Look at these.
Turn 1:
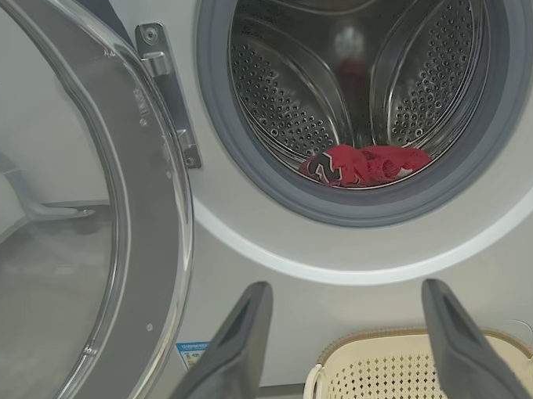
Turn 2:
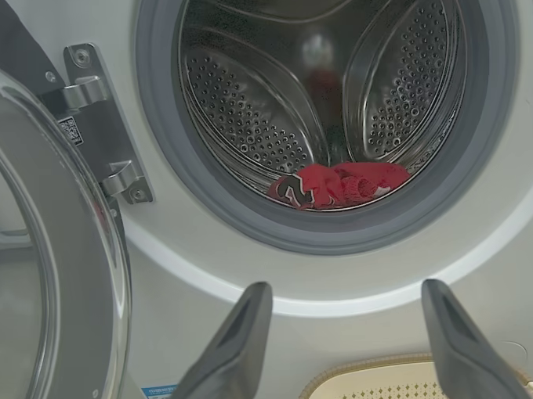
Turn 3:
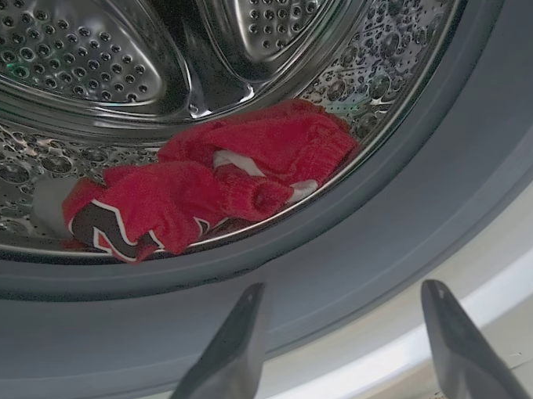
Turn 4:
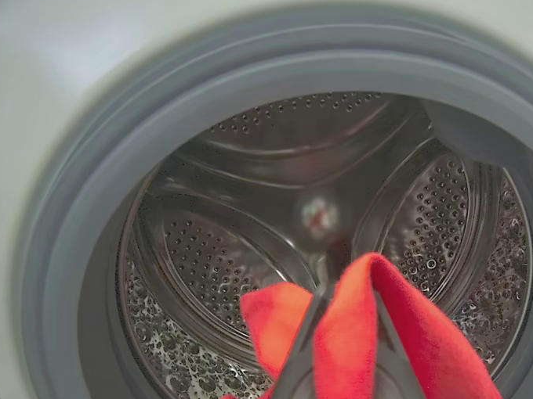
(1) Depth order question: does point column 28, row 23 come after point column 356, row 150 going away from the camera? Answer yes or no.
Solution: No
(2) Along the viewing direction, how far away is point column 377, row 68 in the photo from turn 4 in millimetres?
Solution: Roughly 150 millimeters
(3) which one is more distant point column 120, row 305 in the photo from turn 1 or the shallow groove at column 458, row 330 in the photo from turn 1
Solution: Point column 120, row 305 in the photo from turn 1
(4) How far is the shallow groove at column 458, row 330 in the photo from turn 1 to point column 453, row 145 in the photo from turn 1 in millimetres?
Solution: Roughly 389 millimeters
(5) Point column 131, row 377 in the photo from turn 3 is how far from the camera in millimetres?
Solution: Roughly 174 millimeters
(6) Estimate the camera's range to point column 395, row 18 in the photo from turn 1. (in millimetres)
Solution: Roughly 586 millimeters
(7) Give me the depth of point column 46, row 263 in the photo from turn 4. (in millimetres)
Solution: Roughly 182 millimeters
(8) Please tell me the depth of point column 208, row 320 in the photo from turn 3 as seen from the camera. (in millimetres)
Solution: Roughly 191 millimeters
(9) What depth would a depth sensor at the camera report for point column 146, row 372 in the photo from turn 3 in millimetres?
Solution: Roughly 175 millimeters
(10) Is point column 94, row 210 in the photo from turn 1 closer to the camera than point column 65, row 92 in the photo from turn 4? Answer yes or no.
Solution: No
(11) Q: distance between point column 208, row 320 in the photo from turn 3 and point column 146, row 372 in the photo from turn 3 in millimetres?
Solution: Roughly 34 millimeters
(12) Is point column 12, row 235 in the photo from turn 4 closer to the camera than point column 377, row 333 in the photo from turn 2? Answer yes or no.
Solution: Yes
